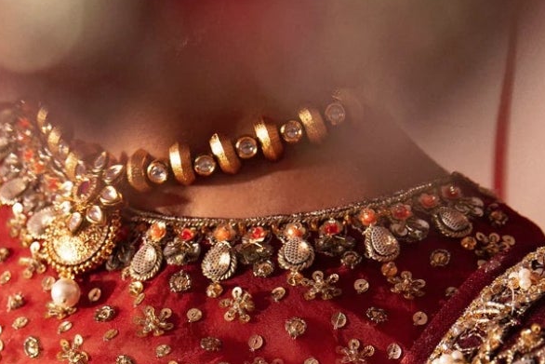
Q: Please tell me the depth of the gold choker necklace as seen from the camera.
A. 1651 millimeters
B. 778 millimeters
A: B
